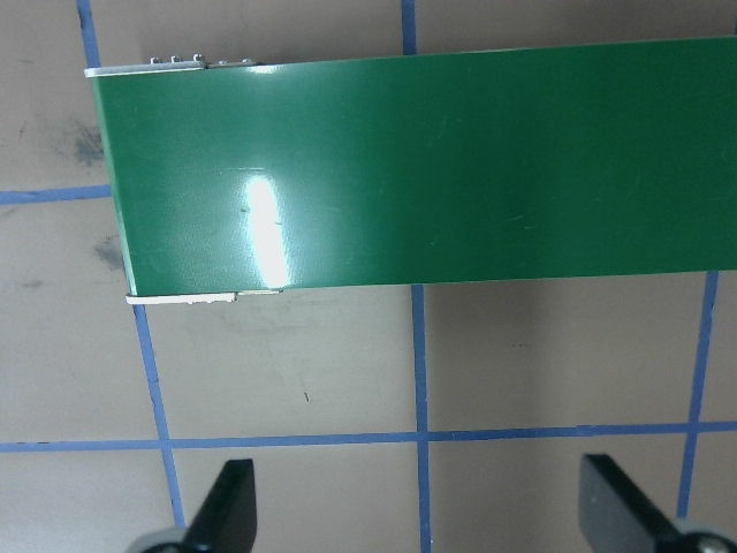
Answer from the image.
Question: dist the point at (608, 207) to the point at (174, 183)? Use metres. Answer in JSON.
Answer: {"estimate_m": 0.295}

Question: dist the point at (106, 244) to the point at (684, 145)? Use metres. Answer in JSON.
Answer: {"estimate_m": 0.445}

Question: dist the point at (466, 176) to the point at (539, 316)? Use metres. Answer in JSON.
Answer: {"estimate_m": 0.158}

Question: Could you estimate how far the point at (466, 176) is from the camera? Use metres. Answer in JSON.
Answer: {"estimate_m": 0.357}

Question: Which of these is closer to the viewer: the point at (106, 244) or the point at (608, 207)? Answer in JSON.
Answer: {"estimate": "point at (608, 207)"}

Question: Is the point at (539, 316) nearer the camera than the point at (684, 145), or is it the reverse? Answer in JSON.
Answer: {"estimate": "point at (684, 145)"}

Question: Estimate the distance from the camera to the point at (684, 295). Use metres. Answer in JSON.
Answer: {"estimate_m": 0.441}

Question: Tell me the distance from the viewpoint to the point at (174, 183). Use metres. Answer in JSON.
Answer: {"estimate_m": 0.364}

